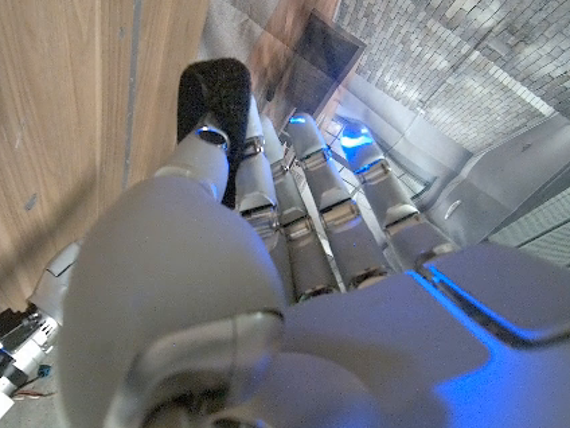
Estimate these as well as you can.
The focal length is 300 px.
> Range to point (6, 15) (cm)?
20.6 cm.
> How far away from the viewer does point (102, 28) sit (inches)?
12.6 in.
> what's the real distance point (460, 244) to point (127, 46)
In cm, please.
85.4 cm.
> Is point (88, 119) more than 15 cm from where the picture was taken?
Yes.
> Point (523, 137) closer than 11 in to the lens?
No.
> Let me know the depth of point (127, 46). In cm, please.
37.9 cm.
